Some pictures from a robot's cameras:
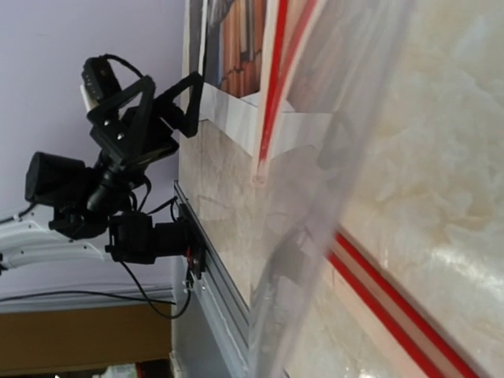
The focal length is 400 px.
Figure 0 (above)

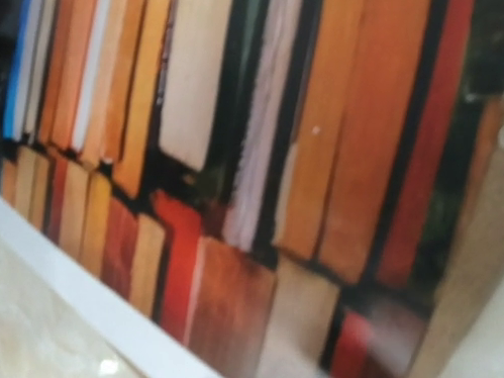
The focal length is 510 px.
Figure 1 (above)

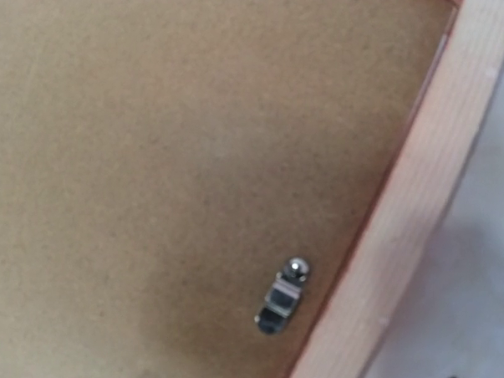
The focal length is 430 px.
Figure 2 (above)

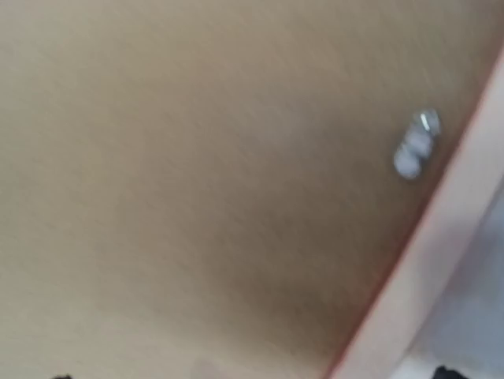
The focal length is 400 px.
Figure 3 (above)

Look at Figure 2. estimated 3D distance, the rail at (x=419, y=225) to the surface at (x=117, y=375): 4.0 inches
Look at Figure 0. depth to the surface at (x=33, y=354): 60.8 inches
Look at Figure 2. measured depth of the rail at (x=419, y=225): 4.5 inches
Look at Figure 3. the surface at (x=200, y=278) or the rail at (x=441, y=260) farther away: the surface at (x=200, y=278)
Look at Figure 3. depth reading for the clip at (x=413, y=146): 4.7 inches
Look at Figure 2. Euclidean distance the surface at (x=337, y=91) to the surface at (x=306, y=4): 1.2 inches
